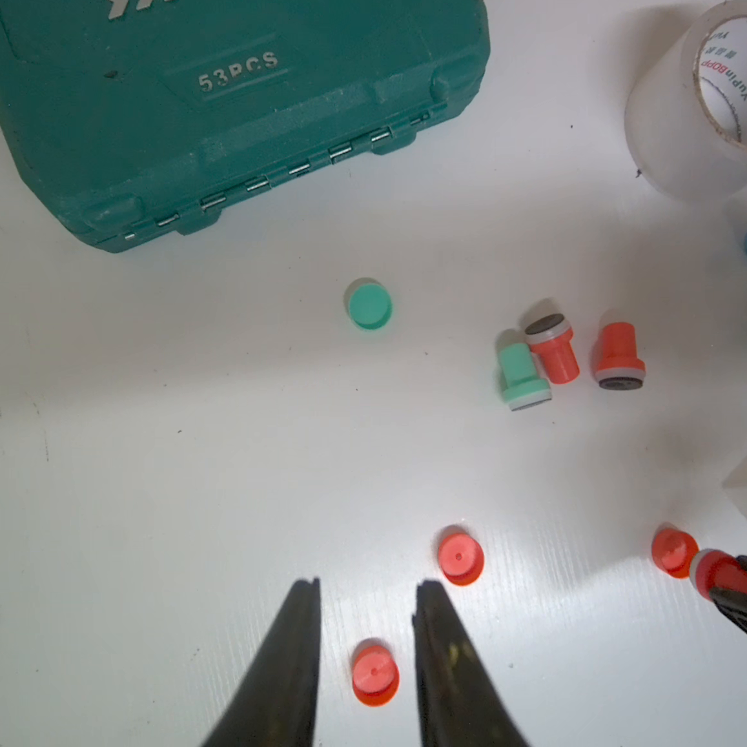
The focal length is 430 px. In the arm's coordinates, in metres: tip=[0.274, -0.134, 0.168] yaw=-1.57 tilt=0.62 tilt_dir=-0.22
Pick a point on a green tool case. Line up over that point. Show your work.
Green tool case: pixel (183, 89)
Spot straight below the gripper: (329, 491)
Gap right in the picture ~ -0.073 m
Gap up in the picture ~ 0.184 m
Picture right, in the arm's axes = (cos(yaw), sin(yaw)) = (cos(-1.57), sin(-1.57)) = (0.001, -1.000)
Picture up, in the arm's axes = (-sin(yaw), cos(yaw)) = (1.000, 0.001)
Move = gap right * picture right + gap up * picture up = -0.073 * (0.001, -1.000) + 0.184 * (1.000, 0.001) = (0.184, 0.073) m
Goal = tip + move = (0.274, -0.134) + (0.184, 0.073) = (0.458, -0.061) m
Length of the move = sqrt(0.184**2 + 0.073**2) = 0.198 m
Lined up before the move (within 0.02 m)? 0.198 >= 0.02, so no
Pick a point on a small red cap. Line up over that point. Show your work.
Small red cap: pixel (458, 549)
Spot straight below the gripper: (329, 491)
Gap right in the picture ~ 0.076 m
Gap up in the picture ~ -0.033 m
Picture right, in the arm's axes = (cos(yaw), sin(yaw)) = (cos(-1.57), sin(-1.57)) = (0.001, -1.000)
Picture up, in the arm's axes = (-sin(yaw), cos(yaw)) = (1.000, 0.001)
Move = gap right * picture right + gap up * picture up = 0.076 * (0.001, -1.000) + (-0.033) * (1.000, 0.001) = (-0.033, -0.076) m
Goal = tip + move = (0.274, -0.134) + (-0.033, -0.076) = (0.241, -0.210) m
Length of the move = sqrt((-0.033)**2 + (-0.076)**2) = 0.083 m
Lined up before the move (within 0.02 m)? 0.083 >= 0.02, so no
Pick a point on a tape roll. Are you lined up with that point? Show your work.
Tape roll: pixel (695, 115)
Spot straight below the gripper: (329, 491)
Gap right in the picture ~ 0.204 m
Gap up in the picture ~ 0.197 m
Picture right, in the arm's axes = (cos(yaw), sin(yaw)) = (cos(-1.57), sin(-1.57)) = (0.001, -1.000)
Picture up, in the arm's axes = (-sin(yaw), cos(yaw)) = (1.000, 0.001)
Move = gap right * picture right + gap up * picture up = 0.204 * (0.001, -1.000) + 0.197 * (1.000, 0.001) = (0.197, -0.204) m
Goal = tip + move = (0.274, -0.134) + (0.197, -0.204) = (0.471, -0.338) m
Length of the move = sqrt(0.197**2 + (-0.204)**2) = 0.284 m
Lined up (within 0.02 m)? 0.284 >= 0.02, so no
